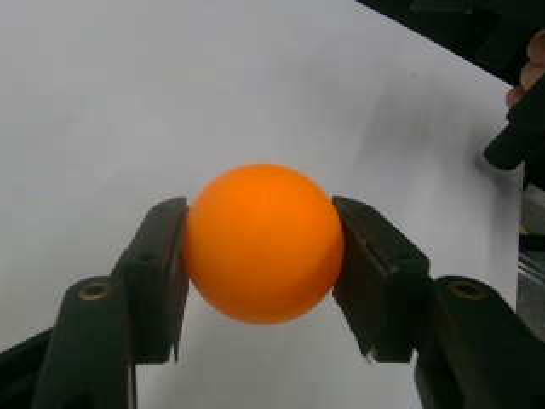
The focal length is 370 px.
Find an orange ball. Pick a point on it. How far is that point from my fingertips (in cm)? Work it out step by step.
Where the fingertips would meet: at (254, 228), depth ~ 11.4 cm
Orange ball: at (264, 234), depth ~ 7.0 cm
Ahead = object depth - fingertip depth = 7.0 - 11.4 = -4.4 cm
Right of the fingertips ~ -0.2 cm
Down from the fingertips ~ -0.2 cm
Total distance = sqrt(ahead**2 + right**2 + down**2) = sqrt((-4.4)**2 + (-0.2)**2 + (-0.2)**2) = 4.4 cm
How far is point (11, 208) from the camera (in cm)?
17.3
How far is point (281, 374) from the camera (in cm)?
16.5
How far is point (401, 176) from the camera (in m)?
0.260
